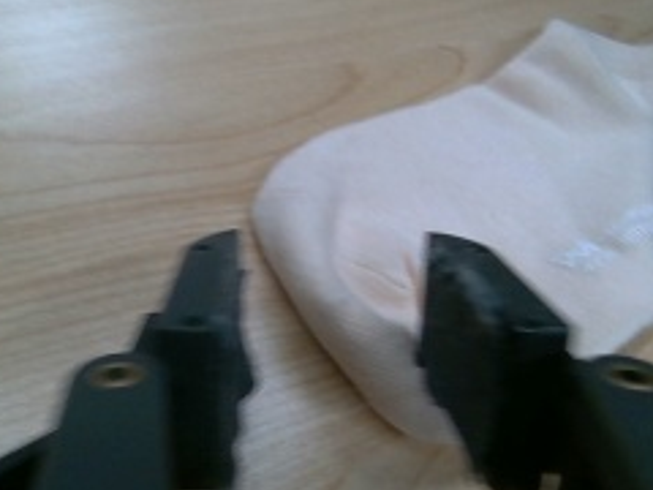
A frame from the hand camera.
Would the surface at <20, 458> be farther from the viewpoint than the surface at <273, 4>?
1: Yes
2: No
2: No
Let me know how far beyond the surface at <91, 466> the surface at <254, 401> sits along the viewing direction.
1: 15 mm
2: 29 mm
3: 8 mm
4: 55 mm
4: 55 mm
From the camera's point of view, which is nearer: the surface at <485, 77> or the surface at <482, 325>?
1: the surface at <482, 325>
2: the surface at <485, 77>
1: the surface at <482, 325>
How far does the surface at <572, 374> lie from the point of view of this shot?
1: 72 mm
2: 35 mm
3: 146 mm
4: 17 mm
1: 72 mm
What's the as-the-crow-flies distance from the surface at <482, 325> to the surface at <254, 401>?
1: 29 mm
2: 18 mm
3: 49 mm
3: 49 mm
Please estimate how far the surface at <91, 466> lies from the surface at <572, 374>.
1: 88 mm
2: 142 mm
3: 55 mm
3: 55 mm
